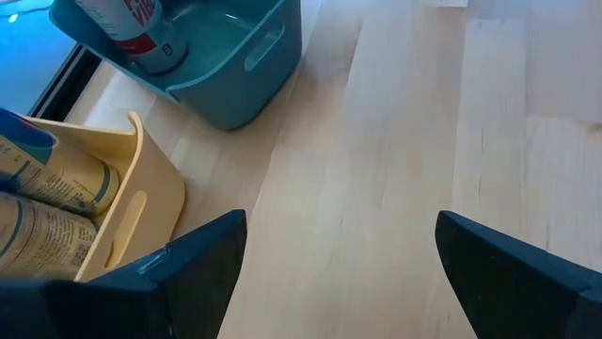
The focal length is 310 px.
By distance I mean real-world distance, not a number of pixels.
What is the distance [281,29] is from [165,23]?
0.128 m

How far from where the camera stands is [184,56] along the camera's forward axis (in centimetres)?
31.7

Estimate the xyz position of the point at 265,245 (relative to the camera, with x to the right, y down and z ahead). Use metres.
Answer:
(-0.028, 0.054, 0.224)

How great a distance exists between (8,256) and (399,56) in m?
0.314

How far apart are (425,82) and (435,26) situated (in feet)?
0.214

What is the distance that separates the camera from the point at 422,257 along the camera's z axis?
202 millimetres

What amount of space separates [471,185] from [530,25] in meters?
0.163

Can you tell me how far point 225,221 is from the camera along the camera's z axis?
0.096 metres

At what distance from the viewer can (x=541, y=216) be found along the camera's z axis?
19.8cm

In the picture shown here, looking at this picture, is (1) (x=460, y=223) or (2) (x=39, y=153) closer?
(1) (x=460, y=223)

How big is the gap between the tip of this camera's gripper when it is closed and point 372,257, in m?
0.112

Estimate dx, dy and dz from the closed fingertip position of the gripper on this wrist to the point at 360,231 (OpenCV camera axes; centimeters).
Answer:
(3.0, 2.2, 10.6)

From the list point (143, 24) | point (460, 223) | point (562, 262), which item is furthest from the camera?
point (143, 24)

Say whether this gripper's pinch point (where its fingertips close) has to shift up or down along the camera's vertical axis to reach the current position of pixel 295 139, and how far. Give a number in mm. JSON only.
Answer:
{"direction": "up", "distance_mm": 47}

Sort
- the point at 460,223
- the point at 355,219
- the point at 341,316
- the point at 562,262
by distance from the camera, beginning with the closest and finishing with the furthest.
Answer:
the point at 562,262 < the point at 460,223 < the point at 341,316 < the point at 355,219

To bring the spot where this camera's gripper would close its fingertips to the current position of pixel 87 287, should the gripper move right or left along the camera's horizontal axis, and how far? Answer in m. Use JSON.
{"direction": "left", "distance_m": 0.041}

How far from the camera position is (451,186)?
0.711 ft

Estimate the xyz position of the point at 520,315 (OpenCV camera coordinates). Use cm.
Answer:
(4.8, 3.2, 6.7)

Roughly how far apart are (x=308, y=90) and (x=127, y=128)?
0.595ft

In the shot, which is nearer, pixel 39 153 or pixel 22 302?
pixel 22 302

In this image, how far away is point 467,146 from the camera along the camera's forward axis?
22.7 centimetres

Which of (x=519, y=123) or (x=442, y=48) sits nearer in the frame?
(x=519, y=123)

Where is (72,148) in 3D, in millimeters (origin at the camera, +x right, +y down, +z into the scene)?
(-178, -19, 232)

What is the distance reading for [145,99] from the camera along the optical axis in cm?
30.9

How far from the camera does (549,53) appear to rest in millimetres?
246

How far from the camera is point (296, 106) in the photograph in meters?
0.270

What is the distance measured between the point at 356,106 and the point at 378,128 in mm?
28
